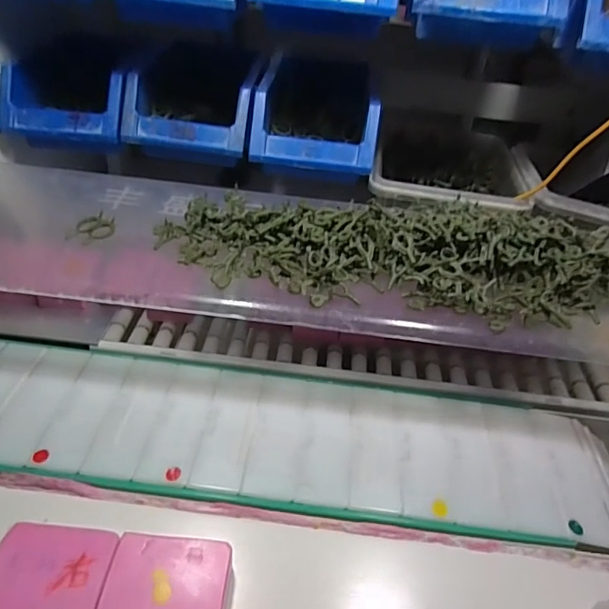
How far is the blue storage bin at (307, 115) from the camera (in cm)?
54.3
